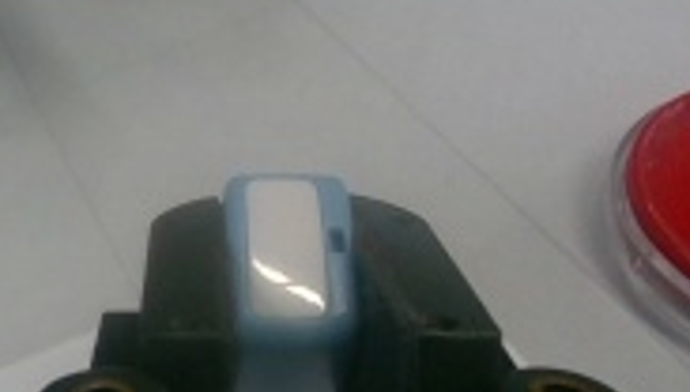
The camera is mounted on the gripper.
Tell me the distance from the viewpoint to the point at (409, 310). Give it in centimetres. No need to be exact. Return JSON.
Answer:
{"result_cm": 7}
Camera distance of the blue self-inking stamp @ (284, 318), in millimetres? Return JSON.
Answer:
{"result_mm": 77}
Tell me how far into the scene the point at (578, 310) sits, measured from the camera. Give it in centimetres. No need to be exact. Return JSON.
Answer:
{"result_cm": 19}
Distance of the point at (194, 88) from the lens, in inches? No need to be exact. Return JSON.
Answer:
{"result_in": 10}
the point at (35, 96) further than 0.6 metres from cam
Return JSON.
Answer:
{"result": false}
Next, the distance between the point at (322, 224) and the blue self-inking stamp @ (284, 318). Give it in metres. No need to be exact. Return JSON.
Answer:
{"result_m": 0.01}
